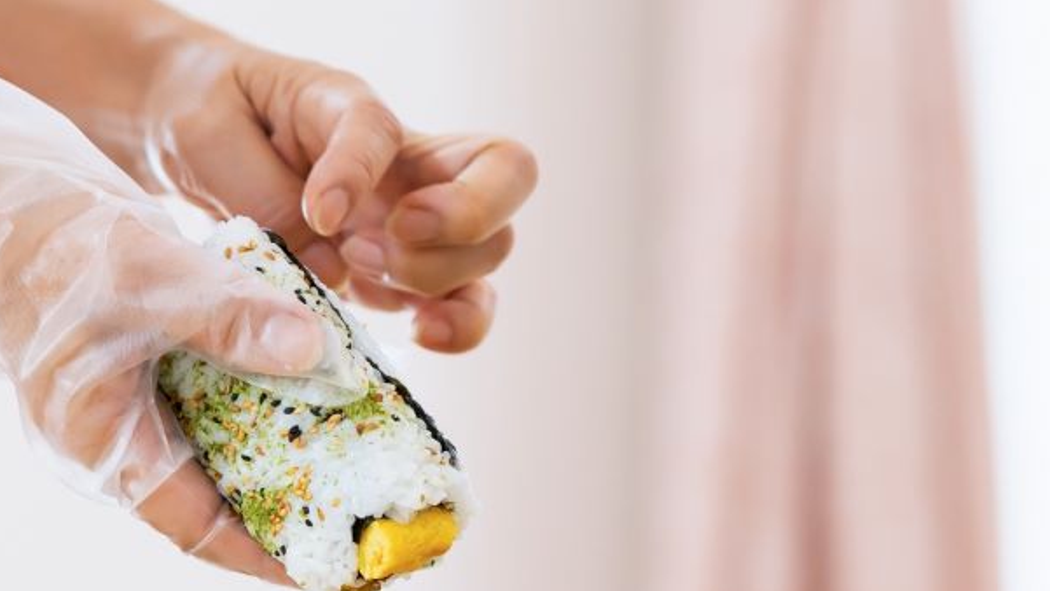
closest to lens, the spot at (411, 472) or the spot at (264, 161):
The spot at (411, 472)
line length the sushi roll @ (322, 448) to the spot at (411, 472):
28 mm
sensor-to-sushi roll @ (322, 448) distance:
1011 mm
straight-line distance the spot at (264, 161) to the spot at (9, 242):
266 mm
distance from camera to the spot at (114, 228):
997 mm
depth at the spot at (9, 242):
999 mm
